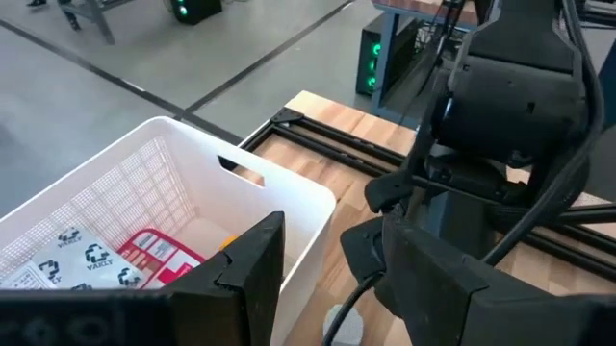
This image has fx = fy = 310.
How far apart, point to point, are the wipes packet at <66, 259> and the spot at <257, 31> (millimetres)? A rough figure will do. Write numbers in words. two thousand eight hundred ninety-three millimetres
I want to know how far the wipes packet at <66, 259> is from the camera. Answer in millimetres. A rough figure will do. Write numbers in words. three hundred forty-seven millimetres
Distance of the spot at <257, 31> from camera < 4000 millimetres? yes
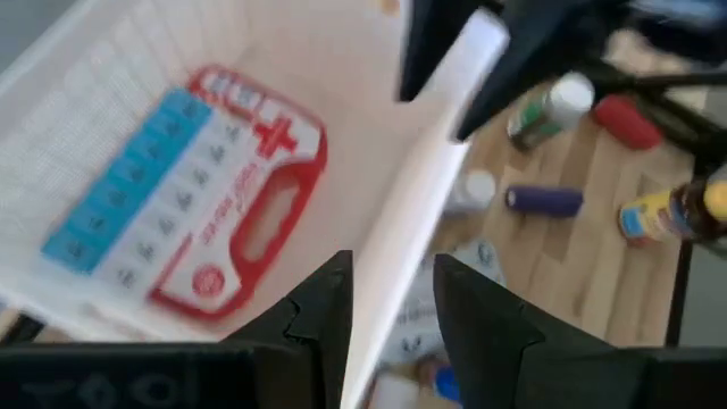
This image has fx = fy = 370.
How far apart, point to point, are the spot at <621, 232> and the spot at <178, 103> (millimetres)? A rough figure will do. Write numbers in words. six hundred thirty-four millimetres
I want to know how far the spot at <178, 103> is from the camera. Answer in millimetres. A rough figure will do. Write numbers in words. three hundred sixty-two millimetres
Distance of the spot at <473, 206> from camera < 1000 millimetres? yes
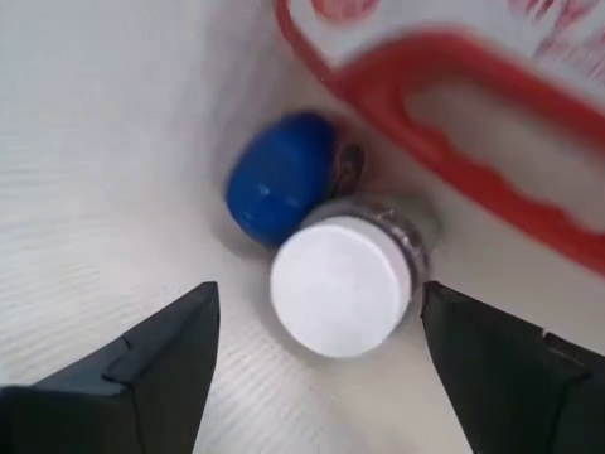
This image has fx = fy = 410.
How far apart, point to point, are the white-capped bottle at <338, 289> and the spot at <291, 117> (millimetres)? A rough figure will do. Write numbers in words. eighty-five millimetres
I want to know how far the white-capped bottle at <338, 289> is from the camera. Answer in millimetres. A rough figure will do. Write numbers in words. one hundred fifty-three millimetres
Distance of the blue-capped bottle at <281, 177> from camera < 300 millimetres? yes
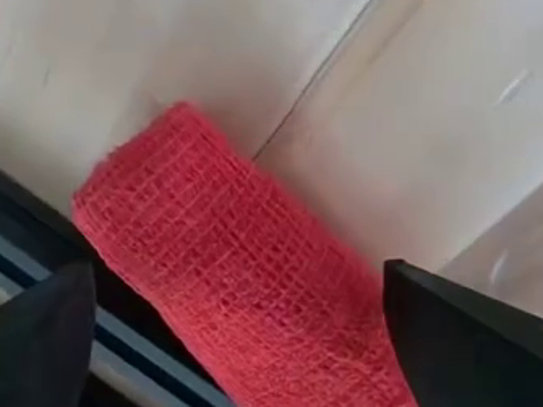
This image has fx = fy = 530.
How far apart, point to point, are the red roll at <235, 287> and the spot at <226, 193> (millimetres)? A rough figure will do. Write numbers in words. nineteen millimetres
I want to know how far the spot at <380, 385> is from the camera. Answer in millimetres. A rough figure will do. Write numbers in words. one hundred fourteen millimetres
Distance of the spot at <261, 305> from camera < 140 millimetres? yes
